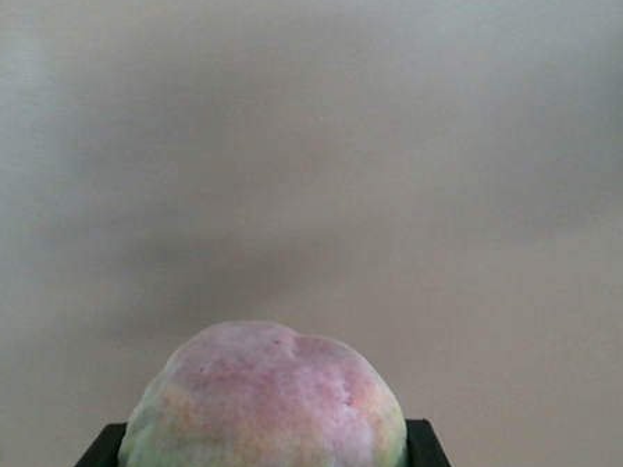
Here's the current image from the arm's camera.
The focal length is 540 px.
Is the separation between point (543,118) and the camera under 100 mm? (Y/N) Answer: N
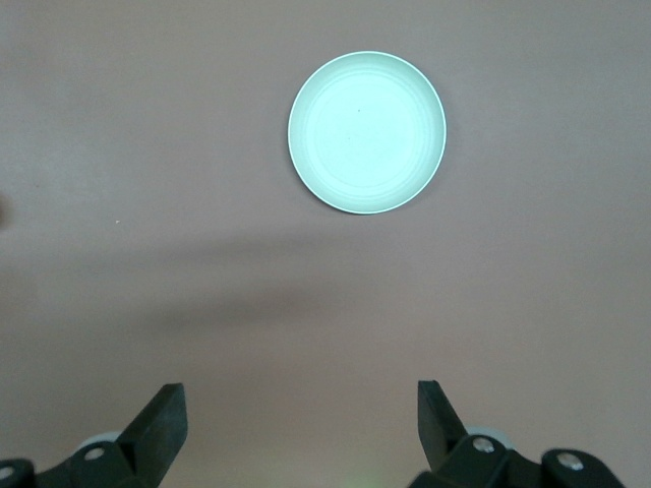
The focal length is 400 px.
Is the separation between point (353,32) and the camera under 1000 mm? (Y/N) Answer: Y
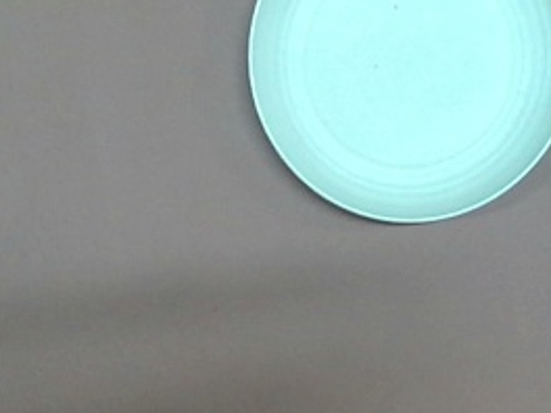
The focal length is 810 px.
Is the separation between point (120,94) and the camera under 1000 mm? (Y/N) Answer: Y
